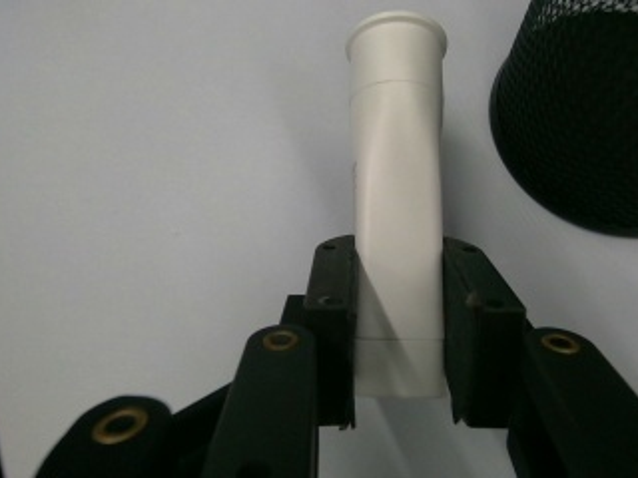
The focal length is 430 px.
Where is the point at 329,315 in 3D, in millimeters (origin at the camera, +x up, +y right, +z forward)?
(-13, 2, 73)

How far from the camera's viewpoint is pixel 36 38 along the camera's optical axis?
0.177 meters

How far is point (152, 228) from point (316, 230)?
2.12 inches

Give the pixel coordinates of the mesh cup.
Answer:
(637, 120)

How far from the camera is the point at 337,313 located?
7.3cm

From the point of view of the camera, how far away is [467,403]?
73 mm

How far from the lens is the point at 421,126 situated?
0.091 meters

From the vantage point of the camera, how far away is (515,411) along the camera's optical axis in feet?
0.231

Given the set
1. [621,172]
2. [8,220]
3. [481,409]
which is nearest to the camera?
[481,409]

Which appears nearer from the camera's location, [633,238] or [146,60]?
[633,238]

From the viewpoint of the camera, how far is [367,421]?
4.72 inches

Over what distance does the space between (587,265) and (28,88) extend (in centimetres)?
20.5

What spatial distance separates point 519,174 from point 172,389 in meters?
0.124

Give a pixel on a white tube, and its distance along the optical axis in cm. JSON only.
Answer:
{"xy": [395, 210], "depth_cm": 9.1}

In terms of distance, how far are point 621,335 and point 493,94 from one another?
0.279 feet

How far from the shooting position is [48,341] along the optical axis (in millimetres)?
139

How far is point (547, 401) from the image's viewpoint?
0.188 feet

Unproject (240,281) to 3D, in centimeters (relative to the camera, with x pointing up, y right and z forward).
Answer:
(-1.3, -2.4, 13.7)

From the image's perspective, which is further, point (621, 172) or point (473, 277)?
point (621, 172)
